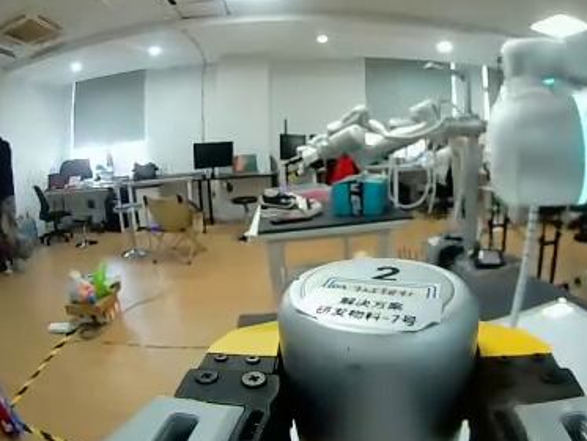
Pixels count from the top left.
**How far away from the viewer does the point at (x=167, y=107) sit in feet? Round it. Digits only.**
15

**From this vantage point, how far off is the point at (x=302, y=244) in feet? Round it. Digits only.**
12

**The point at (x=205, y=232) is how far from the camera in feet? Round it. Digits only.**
15

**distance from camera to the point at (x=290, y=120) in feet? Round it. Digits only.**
16

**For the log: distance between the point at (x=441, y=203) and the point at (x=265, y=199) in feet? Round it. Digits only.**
11

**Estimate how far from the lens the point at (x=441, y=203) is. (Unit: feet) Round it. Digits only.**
14

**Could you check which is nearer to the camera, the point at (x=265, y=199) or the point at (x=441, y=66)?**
point at (x=265, y=199)

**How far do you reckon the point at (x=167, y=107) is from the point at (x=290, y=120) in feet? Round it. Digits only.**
6

